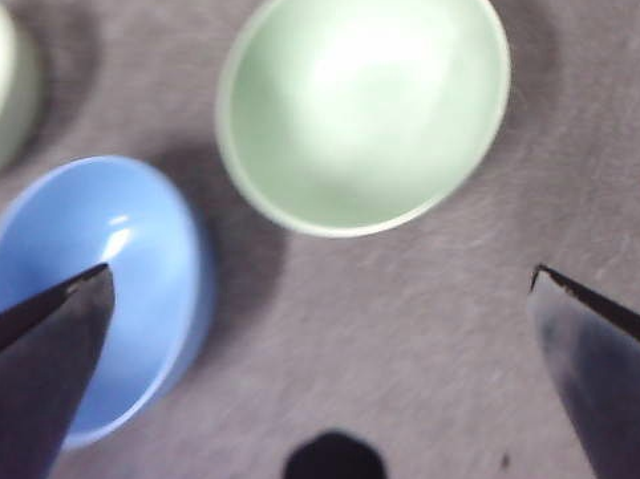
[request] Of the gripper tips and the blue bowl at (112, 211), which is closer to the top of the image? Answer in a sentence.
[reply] The blue bowl at (112, 211) is closer to the top edge than the gripper tips.
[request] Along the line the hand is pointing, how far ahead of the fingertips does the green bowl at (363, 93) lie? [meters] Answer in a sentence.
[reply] The gripper's remaining advance to be level with the green bowl at (363, 93) is 0.202 m.
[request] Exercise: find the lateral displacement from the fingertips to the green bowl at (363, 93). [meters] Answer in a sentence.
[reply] Compared with the fingertips, the green bowl at (363, 93) sits off to the side by 0.021 m right.
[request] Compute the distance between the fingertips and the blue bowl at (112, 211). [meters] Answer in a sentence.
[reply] The blue bowl at (112, 211) sits 0.249 m from the gripper's fingertips.
